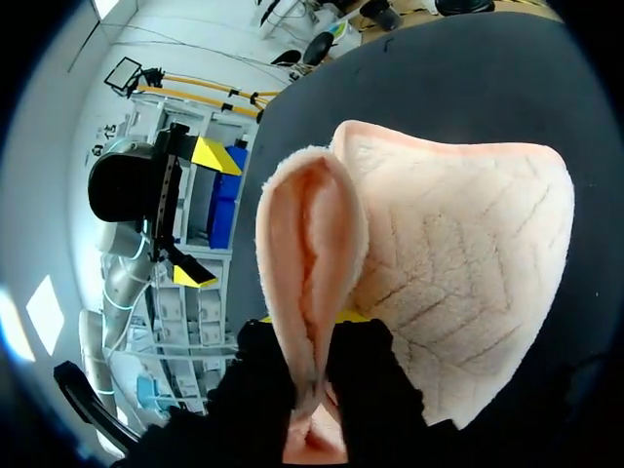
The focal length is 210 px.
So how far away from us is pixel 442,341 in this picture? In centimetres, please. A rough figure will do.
10 centimetres
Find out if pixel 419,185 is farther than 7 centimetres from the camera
yes
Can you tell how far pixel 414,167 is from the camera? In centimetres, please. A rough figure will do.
13 centimetres
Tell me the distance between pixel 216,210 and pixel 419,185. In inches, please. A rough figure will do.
66 inches
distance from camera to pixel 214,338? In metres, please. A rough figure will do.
1.87 metres
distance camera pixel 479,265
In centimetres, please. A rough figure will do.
9 centimetres
